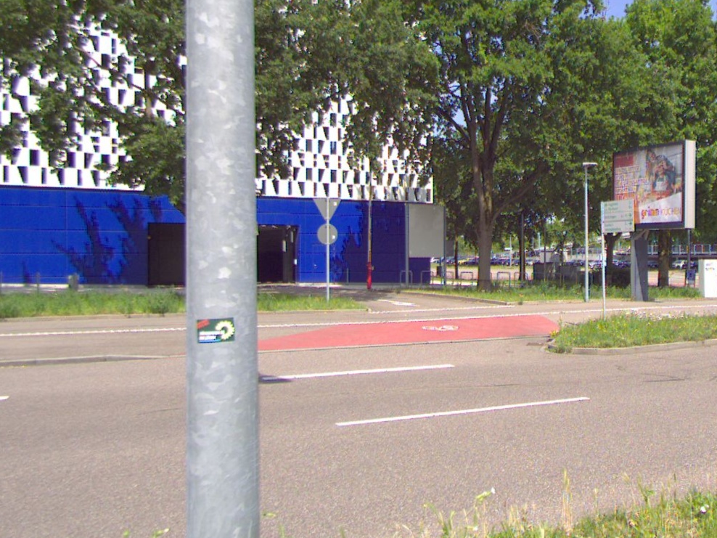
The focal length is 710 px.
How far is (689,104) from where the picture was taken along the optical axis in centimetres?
3055

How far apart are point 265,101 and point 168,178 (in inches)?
771

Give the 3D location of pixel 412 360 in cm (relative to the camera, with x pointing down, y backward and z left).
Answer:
(138, -1120, -87)

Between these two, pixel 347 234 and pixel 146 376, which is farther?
pixel 347 234

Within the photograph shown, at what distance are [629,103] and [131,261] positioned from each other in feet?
79.7

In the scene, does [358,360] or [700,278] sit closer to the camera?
[358,360]

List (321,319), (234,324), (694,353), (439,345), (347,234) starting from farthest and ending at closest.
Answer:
(347,234), (321,319), (234,324), (439,345), (694,353)

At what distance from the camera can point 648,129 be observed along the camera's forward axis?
89.9 ft

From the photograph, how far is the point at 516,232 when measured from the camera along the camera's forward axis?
52.3 m

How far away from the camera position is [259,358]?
11.8m

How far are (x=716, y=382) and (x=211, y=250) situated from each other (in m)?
8.14

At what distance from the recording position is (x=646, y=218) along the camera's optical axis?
23.6 m

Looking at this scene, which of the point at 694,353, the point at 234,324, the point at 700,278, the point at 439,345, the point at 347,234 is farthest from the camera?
the point at 347,234

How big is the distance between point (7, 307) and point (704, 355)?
1535 centimetres

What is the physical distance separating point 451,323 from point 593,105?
1369 cm

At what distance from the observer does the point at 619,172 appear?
2510 cm

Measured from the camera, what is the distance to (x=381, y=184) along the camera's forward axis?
49231 mm

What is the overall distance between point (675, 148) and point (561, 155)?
5370 mm

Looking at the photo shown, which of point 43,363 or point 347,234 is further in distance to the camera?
point 347,234

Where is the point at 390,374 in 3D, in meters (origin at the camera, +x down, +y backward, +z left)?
(1.38, -9.85, -0.46)

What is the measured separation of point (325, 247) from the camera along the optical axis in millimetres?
40749

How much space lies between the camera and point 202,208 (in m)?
1.93

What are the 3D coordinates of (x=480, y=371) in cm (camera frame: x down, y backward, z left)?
(136, -974, -168)
